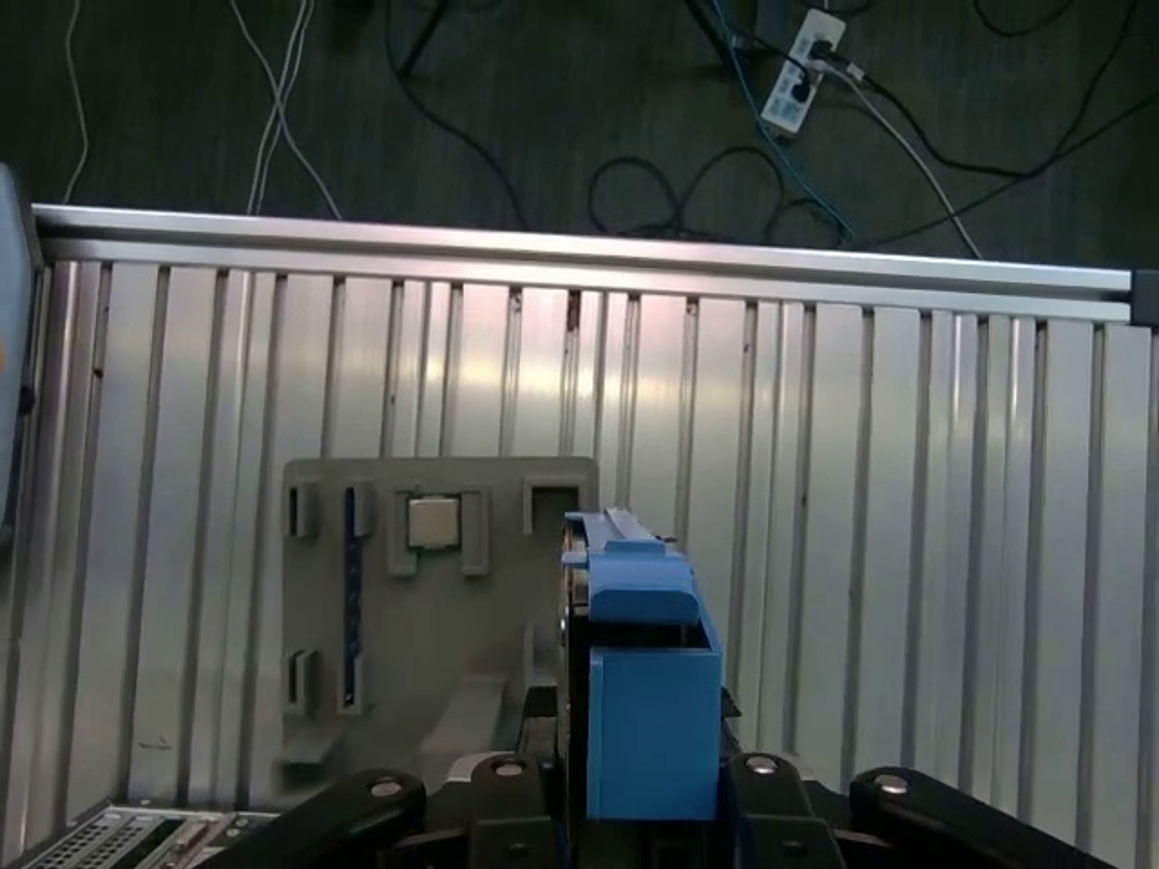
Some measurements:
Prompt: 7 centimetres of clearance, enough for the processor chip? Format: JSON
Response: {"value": true}

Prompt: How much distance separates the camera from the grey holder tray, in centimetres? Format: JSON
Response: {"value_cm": 47}

